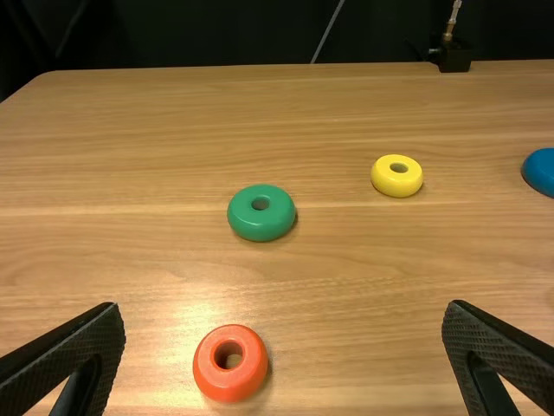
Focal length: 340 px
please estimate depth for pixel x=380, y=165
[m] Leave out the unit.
0.324
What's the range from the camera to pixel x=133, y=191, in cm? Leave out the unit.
33.2
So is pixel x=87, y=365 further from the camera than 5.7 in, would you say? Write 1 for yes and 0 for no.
0
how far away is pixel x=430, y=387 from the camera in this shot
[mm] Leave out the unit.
195
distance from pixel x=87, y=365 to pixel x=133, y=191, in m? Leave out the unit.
0.289
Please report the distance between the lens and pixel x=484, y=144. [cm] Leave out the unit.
38.3
